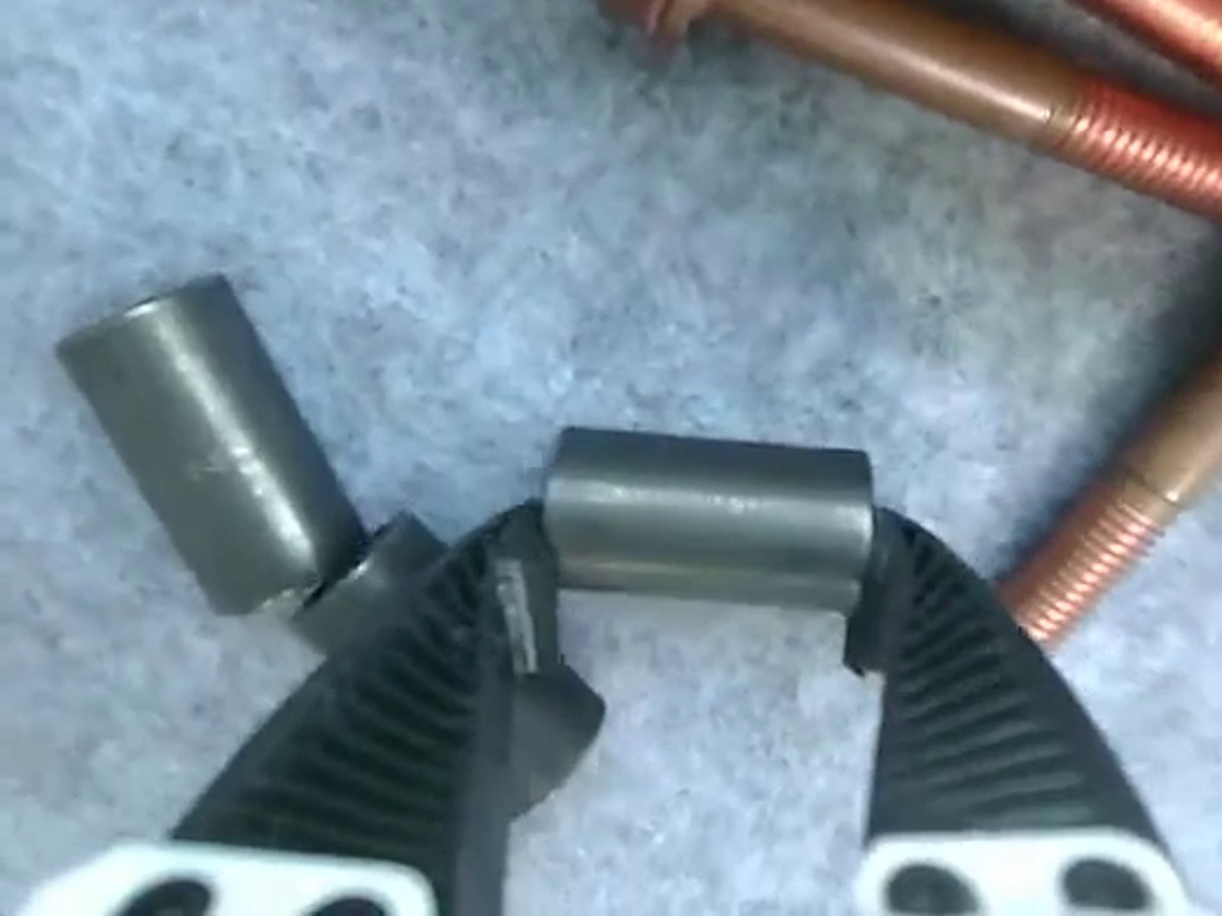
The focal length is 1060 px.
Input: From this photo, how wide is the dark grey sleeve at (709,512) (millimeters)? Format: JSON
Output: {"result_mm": 16}
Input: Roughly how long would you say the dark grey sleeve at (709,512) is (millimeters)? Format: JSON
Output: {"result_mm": 33}
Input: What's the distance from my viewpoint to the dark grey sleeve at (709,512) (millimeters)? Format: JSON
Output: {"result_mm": 104}
